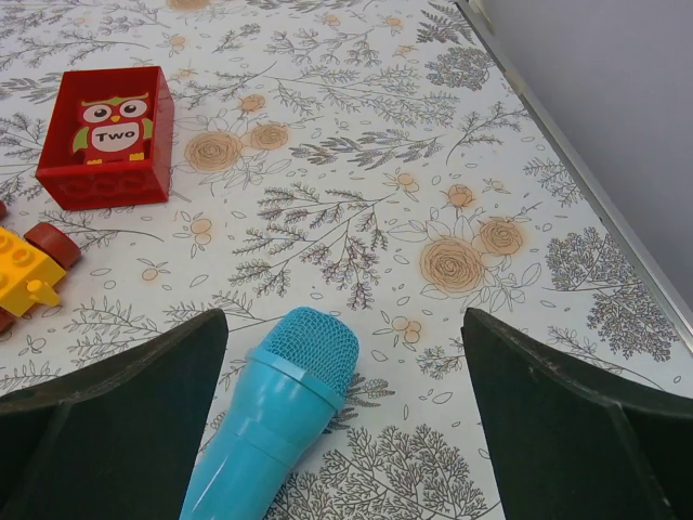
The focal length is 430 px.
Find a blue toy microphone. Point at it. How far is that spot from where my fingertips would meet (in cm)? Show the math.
Where the fingertips would meet: pixel (342, 320), depth ≈ 14.9 cm
Blue toy microphone: pixel (287, 401), depth ≈ 17.2 cm
Forward = object depth - fingertip depth = 17.2 - 14.9 = 2.3 cm
Right of the fingertips ≈ -2.3 cm
Down from the fingertips ≈ 3.6 cm
Distance = √(forward² + right² + down²) = √(2.3² + (-2.3)² + 3.6²) = 4.9 cm
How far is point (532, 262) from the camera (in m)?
0.264
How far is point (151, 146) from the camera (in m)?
0.255
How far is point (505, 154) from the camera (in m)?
0.311
